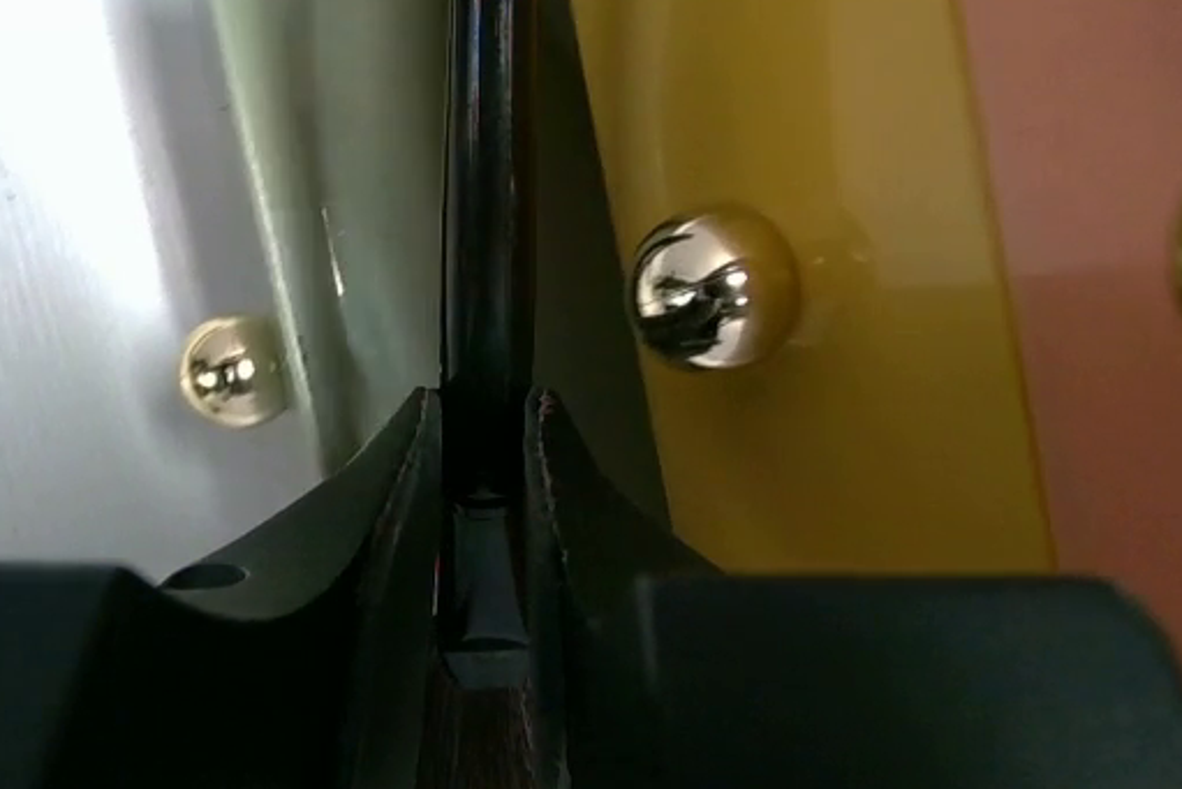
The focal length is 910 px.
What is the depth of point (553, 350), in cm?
15.2
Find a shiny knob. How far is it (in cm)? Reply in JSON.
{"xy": [715, 281], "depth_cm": 11.6}
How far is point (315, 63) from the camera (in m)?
0.139
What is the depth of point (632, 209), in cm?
14.3
